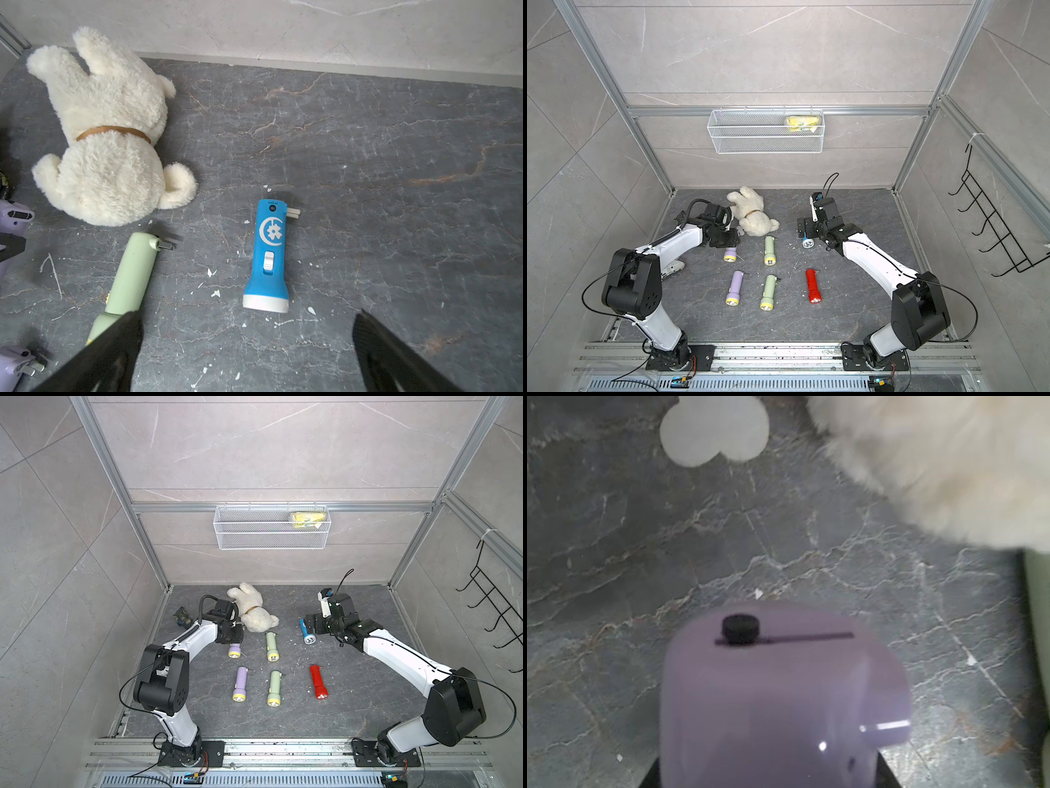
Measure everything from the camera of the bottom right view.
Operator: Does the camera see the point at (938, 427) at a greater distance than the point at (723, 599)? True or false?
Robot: false
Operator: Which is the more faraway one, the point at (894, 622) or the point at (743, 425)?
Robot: the point at (894, 622)
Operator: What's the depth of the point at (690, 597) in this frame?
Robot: 0.151 metres
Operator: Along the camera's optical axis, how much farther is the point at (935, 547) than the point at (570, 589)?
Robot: 0.031 metres
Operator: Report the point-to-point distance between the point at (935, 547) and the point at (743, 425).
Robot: 0.087 metres
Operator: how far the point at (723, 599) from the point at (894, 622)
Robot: 0.068 metres
